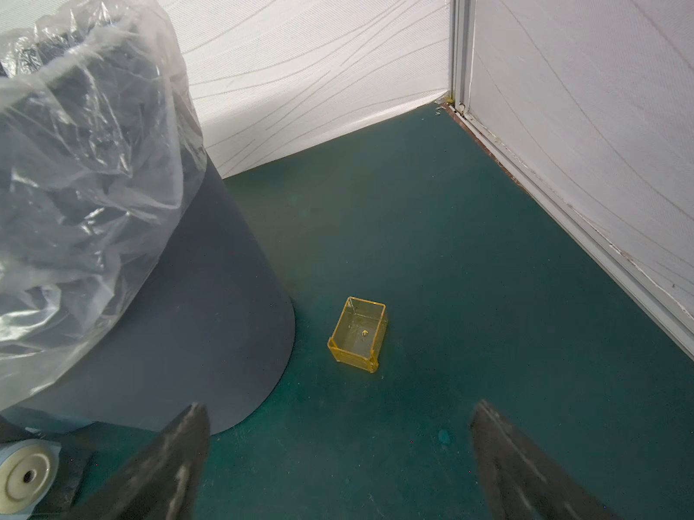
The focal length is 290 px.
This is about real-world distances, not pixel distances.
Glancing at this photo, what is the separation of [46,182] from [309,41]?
48.0cm

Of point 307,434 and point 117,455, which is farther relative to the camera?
point 117,455

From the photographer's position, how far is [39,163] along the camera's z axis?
0.102 meters

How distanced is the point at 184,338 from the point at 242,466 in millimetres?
157

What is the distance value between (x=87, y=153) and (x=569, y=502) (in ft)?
0.599

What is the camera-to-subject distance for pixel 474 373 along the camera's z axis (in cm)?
28.4

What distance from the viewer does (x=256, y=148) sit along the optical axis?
565 millimetres

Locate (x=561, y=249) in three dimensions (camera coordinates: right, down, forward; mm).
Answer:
(242, -12, 340)

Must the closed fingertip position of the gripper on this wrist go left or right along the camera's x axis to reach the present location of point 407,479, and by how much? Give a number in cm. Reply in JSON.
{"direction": "right", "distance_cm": 5.2}

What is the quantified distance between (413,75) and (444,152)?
174 mm

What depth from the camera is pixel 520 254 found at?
0.348 meters

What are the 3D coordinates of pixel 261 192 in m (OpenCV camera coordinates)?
(-0.155, -0.116, 0.524)

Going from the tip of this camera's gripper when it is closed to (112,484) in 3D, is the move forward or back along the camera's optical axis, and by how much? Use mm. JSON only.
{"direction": "back", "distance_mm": 31}

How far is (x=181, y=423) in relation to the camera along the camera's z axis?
8.7 centimetres

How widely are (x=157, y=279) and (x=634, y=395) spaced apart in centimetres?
36.8

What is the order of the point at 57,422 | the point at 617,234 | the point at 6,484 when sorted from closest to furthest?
the point at 6,484
the point at 57,422
the point at 617,234

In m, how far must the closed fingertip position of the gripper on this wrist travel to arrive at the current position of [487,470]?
0.049

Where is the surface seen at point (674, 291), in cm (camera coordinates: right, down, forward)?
(34.3, 3.1, 31.9)

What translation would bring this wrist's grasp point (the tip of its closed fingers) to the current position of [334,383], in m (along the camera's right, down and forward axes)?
(-0.010, 0.070, 0.209)

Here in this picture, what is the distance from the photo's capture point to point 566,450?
0.240 m

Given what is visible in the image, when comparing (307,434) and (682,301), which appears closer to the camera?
(307,434)

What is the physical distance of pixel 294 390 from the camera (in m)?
0.309

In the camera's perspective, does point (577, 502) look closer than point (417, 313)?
Yes

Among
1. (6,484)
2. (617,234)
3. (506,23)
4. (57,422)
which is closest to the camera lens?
(6,484)

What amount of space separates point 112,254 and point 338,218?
0.336 metres

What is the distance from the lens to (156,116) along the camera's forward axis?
139 millimetres

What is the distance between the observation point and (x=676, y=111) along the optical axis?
0.874ft
